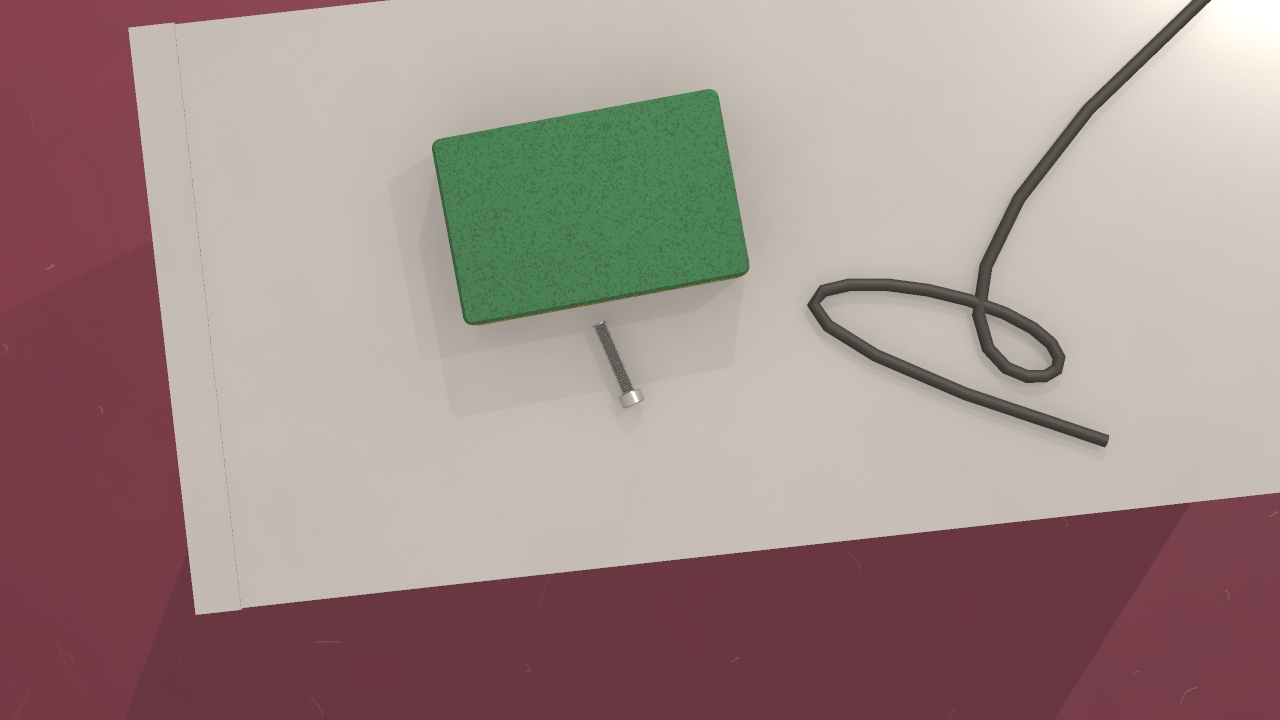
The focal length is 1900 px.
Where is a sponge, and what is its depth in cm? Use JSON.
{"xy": [590, 207], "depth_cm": 59.9}
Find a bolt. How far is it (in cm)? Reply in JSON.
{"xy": [618, 368], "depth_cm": 61.8}
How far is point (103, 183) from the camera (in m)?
1.04
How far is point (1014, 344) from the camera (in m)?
0.62
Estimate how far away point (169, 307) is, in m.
0.62
